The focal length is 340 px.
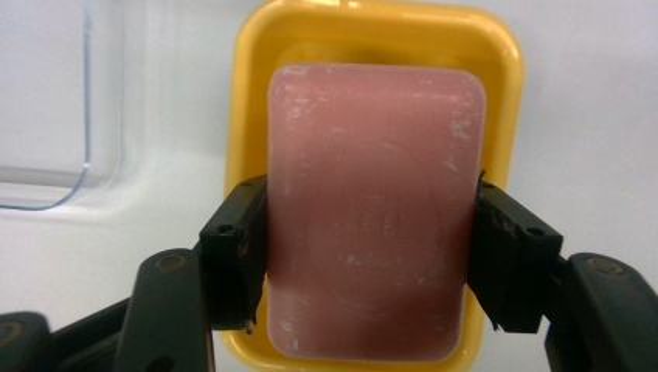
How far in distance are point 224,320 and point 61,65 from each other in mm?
146

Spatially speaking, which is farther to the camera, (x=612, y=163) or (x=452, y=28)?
(x=612, y=163)

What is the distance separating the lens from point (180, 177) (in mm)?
151

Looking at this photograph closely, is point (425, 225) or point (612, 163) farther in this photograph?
point (612, 163)

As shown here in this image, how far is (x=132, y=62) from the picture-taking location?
5.69 inches

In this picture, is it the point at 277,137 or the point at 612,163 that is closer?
the point at 277,137

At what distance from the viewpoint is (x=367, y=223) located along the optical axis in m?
0.073

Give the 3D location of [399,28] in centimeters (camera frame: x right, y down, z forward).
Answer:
(2.3, -5.1, 10.9)

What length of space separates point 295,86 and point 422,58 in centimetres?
6.8

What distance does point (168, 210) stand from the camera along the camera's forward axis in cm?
15.3

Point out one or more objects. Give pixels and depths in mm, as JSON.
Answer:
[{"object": "yellow soap dish", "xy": [373, 30], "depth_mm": 110}]

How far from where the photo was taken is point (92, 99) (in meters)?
0.147

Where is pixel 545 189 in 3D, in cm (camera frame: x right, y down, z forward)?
(9.5, 0.2, 14.7)

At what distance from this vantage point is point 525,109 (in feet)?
0.469

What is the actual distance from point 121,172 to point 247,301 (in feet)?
0.387

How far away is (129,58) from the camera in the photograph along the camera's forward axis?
0.144m

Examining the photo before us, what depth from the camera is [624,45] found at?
0.455 ft

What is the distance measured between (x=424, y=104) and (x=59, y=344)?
7.6cm
